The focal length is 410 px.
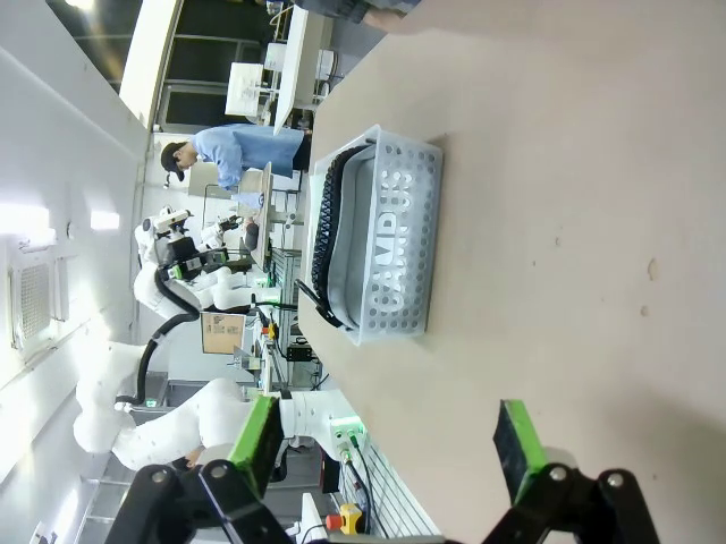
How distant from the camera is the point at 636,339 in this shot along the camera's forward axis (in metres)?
0.19

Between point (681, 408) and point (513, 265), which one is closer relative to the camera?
point (681, 408)

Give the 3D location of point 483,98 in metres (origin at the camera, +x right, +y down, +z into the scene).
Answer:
(0.116, -0.170, 0.339)

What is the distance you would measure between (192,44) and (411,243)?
474.8cm

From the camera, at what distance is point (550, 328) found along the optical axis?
0.859ft

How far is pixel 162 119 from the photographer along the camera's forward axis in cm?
419.9

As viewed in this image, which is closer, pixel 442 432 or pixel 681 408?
pixel 681 408

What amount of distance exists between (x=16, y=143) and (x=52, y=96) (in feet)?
1.96

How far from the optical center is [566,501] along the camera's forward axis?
8.4cm

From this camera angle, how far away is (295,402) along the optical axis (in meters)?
0.88

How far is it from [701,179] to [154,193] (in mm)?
5320

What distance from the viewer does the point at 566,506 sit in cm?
8.4

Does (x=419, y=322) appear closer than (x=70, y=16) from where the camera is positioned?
Yes

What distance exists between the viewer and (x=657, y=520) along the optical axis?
0.15m

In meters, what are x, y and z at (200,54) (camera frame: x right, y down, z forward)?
(-1.752, -2.585, 3.926)

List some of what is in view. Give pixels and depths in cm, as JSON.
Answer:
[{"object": "basket wall", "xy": [399, 243], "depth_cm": 39.3}]

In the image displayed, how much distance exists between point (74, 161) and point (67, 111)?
1.558 ft

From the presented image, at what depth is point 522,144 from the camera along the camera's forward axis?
11.29 inches
